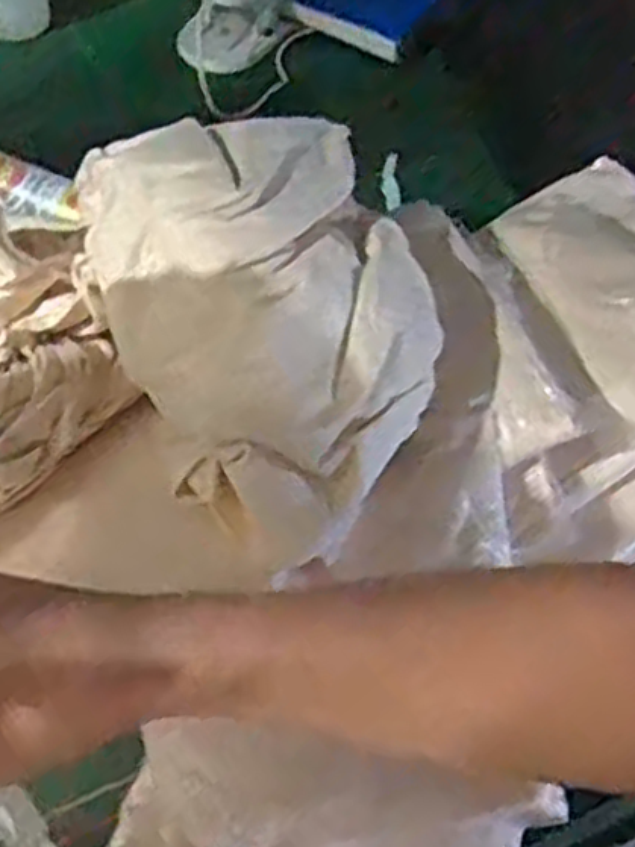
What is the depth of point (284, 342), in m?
0.493
